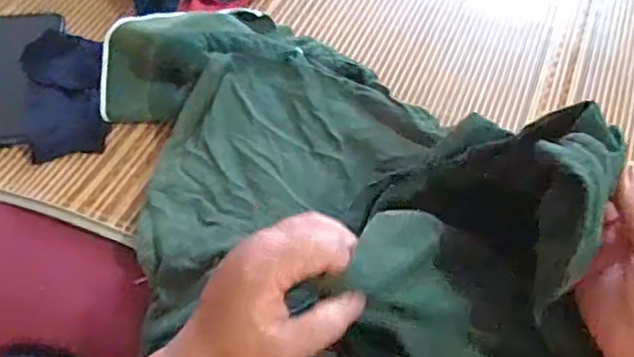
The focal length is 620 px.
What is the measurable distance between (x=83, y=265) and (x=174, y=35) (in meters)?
0.206

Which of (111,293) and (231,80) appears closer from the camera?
(111,293)

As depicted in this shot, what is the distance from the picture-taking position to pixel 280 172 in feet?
1.761

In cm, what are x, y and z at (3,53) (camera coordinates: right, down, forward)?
(-27.3, -11.2, 58.3)

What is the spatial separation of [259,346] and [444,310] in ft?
0.397

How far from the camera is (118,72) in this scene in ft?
1.838

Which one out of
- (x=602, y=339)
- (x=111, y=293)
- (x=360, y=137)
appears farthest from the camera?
(x=360, y=137)

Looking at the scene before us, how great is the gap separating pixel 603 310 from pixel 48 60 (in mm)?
509

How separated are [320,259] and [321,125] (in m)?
0.212

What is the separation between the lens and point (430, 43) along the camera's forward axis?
65.3 centimetres

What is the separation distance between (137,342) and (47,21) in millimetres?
329

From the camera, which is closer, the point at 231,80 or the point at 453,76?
the point at 231,80

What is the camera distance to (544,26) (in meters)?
0.648

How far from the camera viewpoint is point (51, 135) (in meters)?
0.566

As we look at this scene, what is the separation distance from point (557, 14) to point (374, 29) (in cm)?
20.4

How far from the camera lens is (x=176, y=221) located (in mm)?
492

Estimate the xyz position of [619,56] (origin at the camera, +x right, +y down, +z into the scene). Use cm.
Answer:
(32.2, -12.9, 62.4)

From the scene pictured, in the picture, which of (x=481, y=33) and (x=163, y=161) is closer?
(x=163, y=161)

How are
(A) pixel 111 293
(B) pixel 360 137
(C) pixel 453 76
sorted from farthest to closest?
(C) pixel 453 76
(B) pixel 360 137
(A) pixel 111 293

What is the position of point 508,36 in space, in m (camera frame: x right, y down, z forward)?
(0.209, -0.154, 0.648)

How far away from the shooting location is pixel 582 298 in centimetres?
38.9

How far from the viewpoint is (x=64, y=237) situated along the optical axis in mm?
511

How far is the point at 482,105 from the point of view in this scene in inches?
23.63
